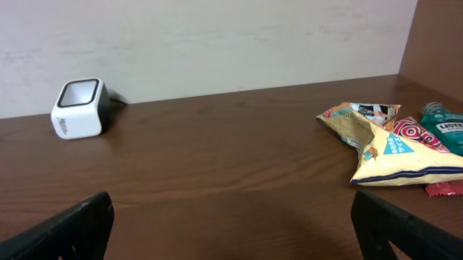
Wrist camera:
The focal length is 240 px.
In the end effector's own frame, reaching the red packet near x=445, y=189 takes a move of 26 cm right, 12 cm down and 16 cm forward.
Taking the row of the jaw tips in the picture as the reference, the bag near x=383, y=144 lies above it.
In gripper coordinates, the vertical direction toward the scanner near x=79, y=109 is down.
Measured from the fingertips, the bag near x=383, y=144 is 26 cm away.
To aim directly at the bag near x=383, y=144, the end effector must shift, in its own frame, down.
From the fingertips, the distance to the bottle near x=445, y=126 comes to 43 cm.
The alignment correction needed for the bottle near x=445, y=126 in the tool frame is 34 cm right and 8 cm down.
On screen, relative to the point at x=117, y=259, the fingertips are higher.
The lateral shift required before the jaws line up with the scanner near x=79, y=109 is 28 cm left.
